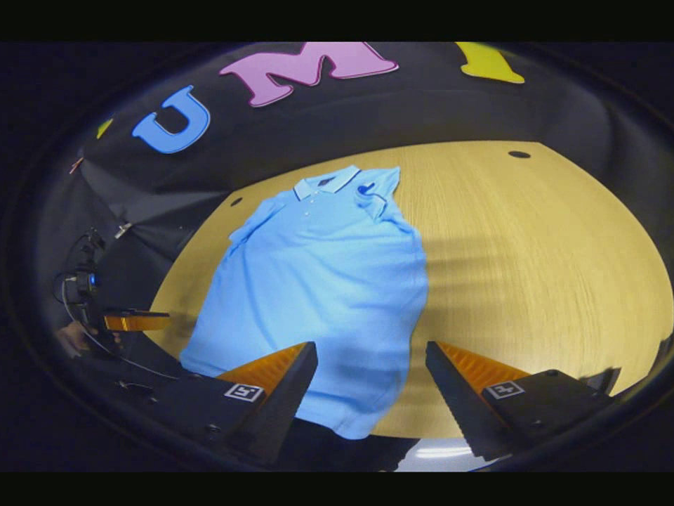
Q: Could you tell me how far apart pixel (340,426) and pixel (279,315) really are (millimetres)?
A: 188mm.
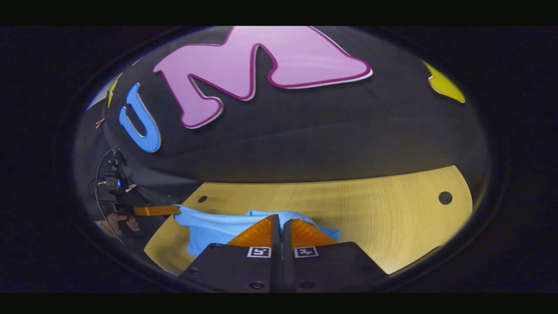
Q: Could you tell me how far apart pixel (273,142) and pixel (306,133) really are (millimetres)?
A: 76mm.
